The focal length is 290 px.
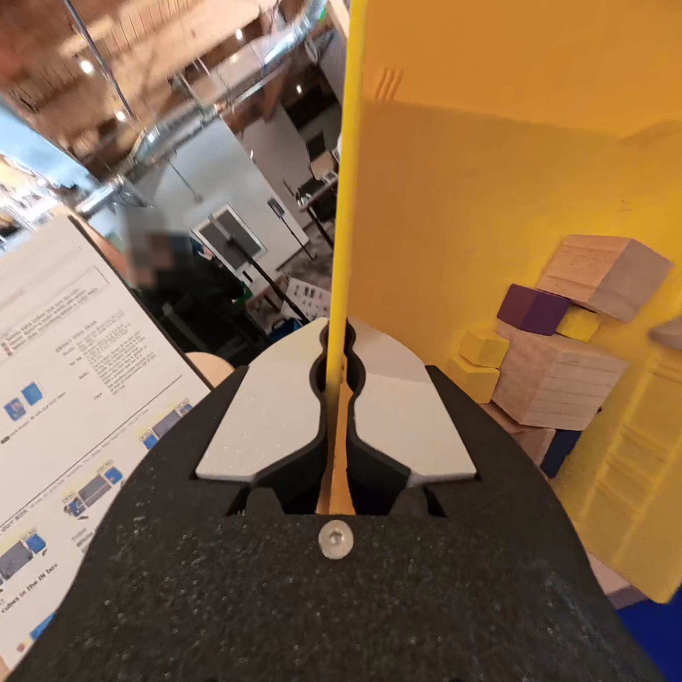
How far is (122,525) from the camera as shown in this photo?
0.054m

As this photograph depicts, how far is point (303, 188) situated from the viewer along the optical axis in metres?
4.246

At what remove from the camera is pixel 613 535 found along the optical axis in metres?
0.182

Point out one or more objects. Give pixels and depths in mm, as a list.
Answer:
- yellow box [480, 191]: 169 mm
- printed instruction sheet [74, 369]: 295 mm
- purple cube [531, 310]: 174 mm

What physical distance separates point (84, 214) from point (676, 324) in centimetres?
551.5

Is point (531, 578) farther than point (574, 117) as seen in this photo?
No

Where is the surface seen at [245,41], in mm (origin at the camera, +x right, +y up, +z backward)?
(-1514, 4760, -4541)

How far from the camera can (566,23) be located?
12.2 cm

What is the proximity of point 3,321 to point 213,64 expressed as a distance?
20.293 feet

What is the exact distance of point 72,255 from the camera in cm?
31.9

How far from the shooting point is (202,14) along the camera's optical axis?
3716 mm

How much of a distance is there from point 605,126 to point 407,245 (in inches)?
5.05

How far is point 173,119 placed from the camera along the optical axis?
4083 millimetres

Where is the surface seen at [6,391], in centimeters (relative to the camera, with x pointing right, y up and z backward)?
(-33.9, -5.1, -29.0)

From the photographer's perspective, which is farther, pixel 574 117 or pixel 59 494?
pixel 59 494

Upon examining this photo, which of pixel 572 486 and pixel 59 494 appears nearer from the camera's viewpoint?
pixel 572 486

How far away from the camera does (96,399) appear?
29.0 centimetres

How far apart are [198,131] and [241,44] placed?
1450mm
